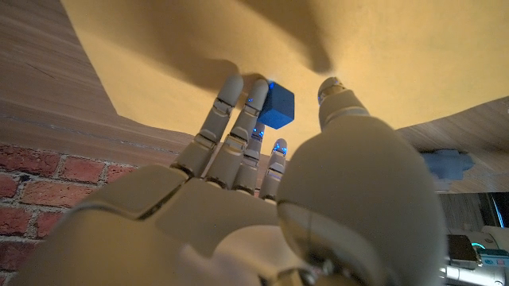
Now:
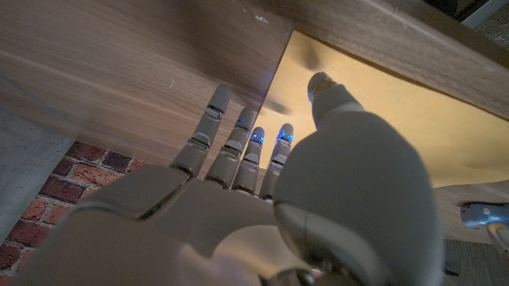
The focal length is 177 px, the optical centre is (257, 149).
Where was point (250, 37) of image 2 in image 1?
out of view
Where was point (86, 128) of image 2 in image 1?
out of view
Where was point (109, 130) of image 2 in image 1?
out of view
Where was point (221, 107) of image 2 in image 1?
moved
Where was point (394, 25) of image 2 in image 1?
out of view
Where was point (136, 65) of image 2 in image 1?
out of view
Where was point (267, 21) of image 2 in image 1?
out of view
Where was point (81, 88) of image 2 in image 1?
out of view
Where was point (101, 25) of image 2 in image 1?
out of view
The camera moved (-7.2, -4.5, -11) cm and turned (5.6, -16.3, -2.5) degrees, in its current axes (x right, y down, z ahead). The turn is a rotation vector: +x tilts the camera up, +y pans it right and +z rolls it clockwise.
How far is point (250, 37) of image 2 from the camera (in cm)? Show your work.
In image 1: out of view, so can't triangulate
Depth ~ 13.3 cm
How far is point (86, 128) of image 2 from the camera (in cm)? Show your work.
In image 1: out of view, so can't triangulate
Depth ~ 47.5 cm
